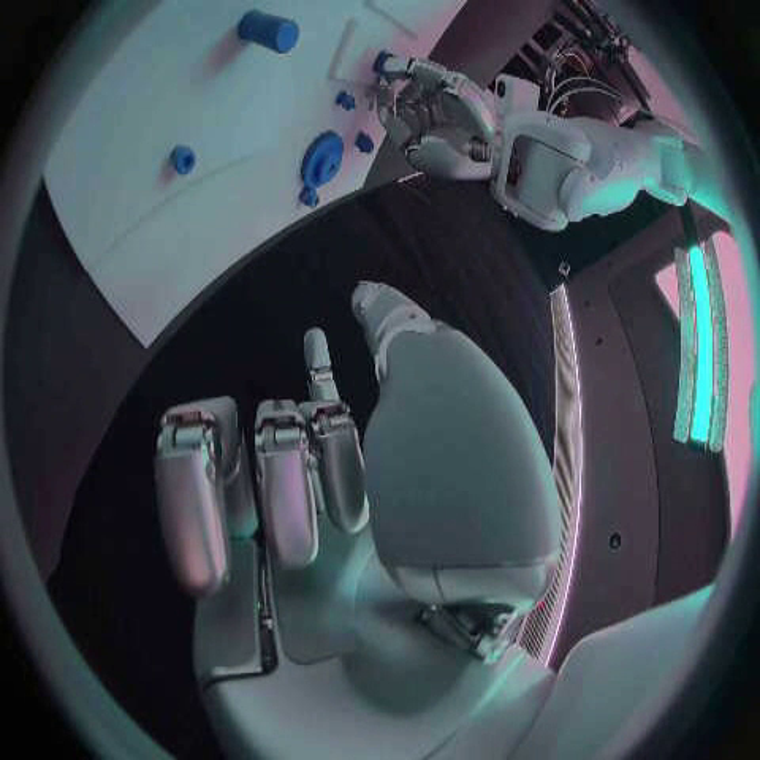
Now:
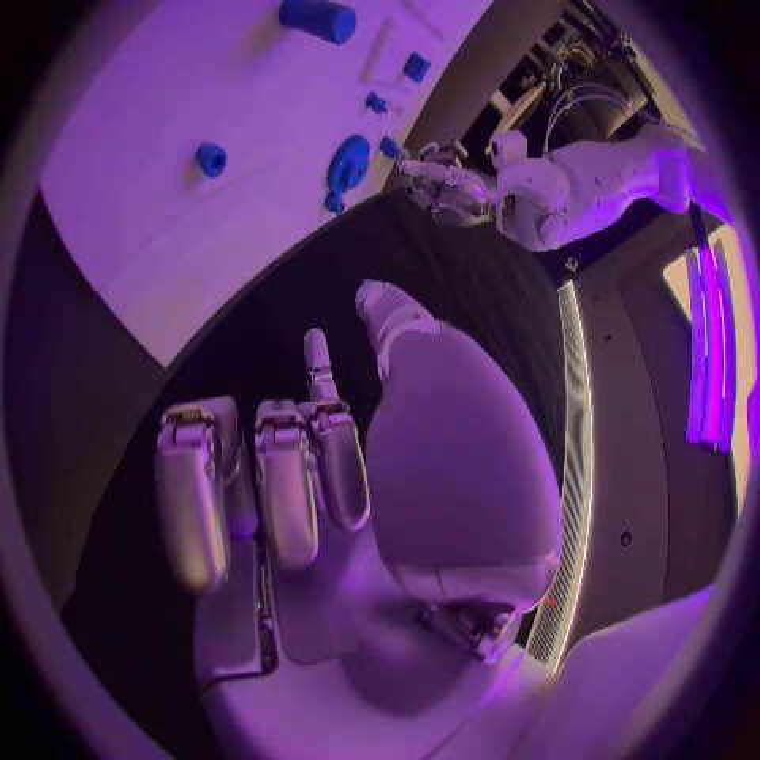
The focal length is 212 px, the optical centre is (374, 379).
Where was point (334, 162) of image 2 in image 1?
[307, 157]
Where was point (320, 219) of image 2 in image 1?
[296, 213]
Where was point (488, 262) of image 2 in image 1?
[478, 264]
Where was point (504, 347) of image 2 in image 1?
[492, 349]
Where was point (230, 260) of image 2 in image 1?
[206, 249]
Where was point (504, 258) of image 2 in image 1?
[495, 262]
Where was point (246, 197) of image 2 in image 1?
[219, 190]
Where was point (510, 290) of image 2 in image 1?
[500, 293]
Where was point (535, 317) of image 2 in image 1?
[526, 320]
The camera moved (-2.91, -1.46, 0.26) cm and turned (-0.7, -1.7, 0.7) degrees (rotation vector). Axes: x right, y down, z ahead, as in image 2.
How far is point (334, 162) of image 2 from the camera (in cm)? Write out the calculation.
Same point in image 1: (307, 157)
Lens distortion: too large to triangulate
Depth by eye ≈ 17.1 cm
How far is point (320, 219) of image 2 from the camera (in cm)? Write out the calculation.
Same point in image 1: (296, 213)
Lens distortion: too large to triangulate
Depth by eye ≈ 24.2 cm
